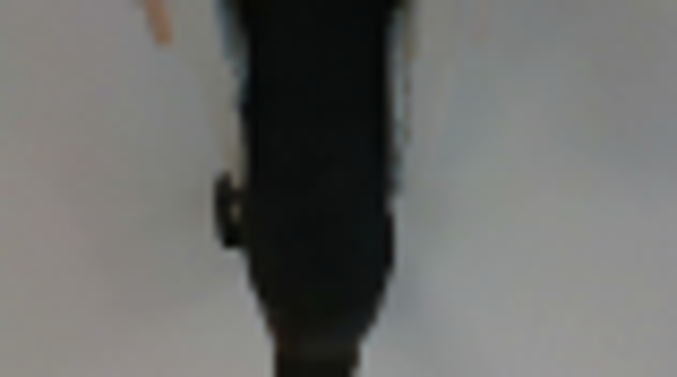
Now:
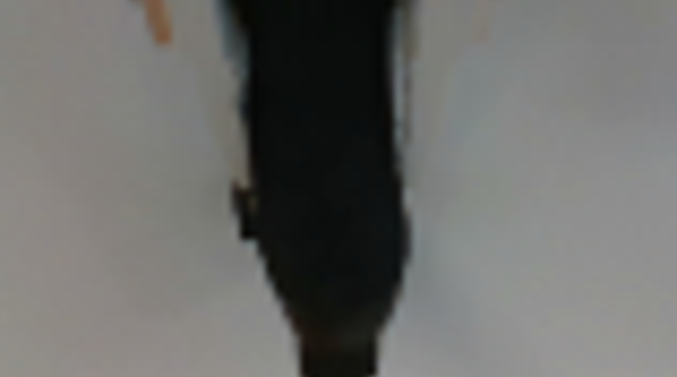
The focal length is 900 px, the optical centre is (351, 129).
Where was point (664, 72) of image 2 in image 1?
[545, 105]
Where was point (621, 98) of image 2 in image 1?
[504, 128]
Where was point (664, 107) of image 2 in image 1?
[545, 140]
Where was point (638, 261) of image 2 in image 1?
[522, 294]
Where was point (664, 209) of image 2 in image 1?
[547, 244]
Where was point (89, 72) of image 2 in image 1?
out of view
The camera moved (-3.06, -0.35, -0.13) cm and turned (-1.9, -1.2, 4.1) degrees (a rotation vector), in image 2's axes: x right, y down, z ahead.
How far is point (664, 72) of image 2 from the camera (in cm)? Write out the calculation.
In image 1: (545, 105)
Lens distortion: small
Without the rotation = (545, 105) rotated by (1.9, 1.2, -4.1) degrees = (562, 60)
Disparity in x = 562 - 664 = -102 px
Pixels from centre = 562 - 351 = 211 px
Depth = (focal length · move right - pixels from centre · move ahead) / disparity = (900 · (-3.06) - 211 · (-0.13)) / (-102) = (-2754 - (-27.43)) / (-102) = -2726.57 / (-102) = 26.7 cm
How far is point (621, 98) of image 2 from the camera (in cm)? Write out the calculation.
In image 1: (504, 128)
Lens distortion: small
Without the rotation = (504, 128) rotated by (1.9, 1.2, -4.1) degrees = (522, 86)
Disparity in x = 522 - 621 = -99 px
Pixels from centre = 522 - 351 = 171 px
Depth = (focal length · move right - pixels from centre · move ahead) / disparity = (900 · (-3.06) - 171 · (-0.13)) / (-99) = (-2754 - (-22.23)) / (-99) = -2731.77 / (-99) = 27.6 cm
